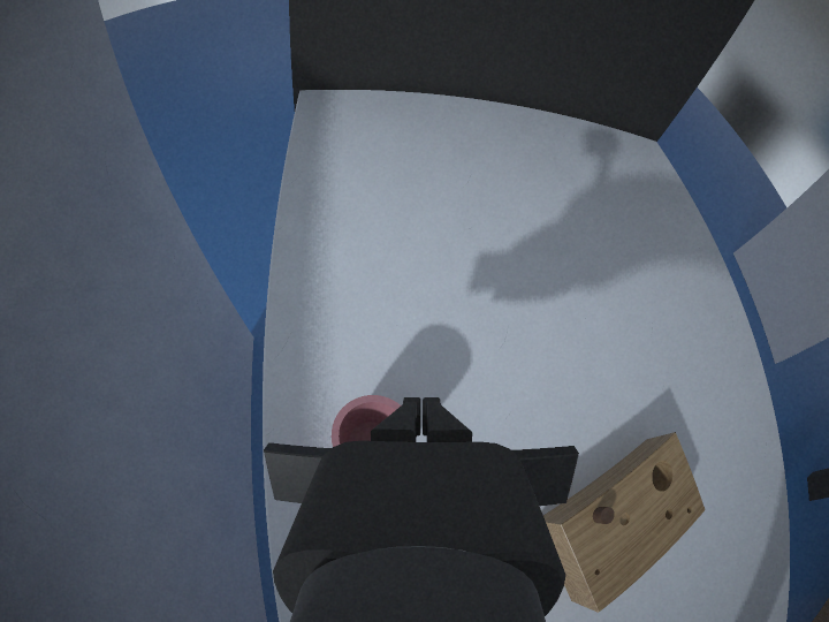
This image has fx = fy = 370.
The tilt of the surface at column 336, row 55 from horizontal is 90 degrees.
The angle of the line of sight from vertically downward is 27 degrees.
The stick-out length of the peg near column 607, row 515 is 0.9cm.
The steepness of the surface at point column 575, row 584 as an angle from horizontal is 90 degrees.
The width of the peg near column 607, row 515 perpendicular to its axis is 1.2cm.
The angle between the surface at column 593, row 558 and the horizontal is 0 degrees.
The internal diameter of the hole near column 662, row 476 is 2.5cm.
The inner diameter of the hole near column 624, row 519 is 0.9cm.
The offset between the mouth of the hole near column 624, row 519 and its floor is 0.3cm.
